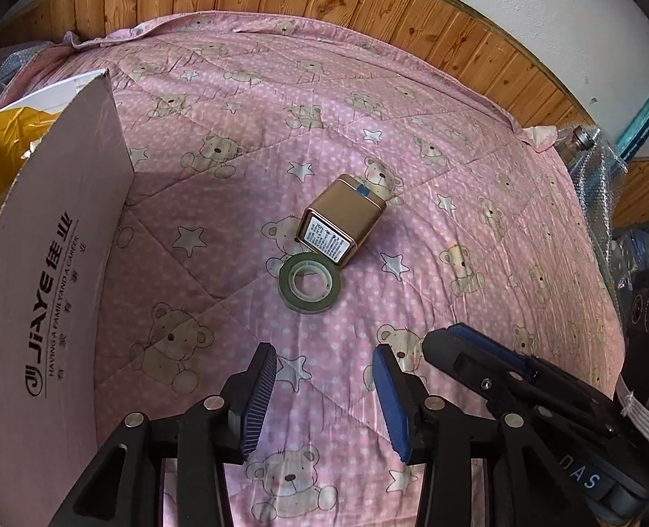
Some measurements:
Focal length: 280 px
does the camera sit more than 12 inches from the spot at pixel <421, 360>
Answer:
No.
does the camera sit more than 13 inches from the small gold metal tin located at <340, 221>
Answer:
No.
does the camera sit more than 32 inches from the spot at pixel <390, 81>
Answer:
No.
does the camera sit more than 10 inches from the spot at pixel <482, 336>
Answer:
No.
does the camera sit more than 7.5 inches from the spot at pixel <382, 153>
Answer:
Yes.
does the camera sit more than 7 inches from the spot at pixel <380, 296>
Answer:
Yes.
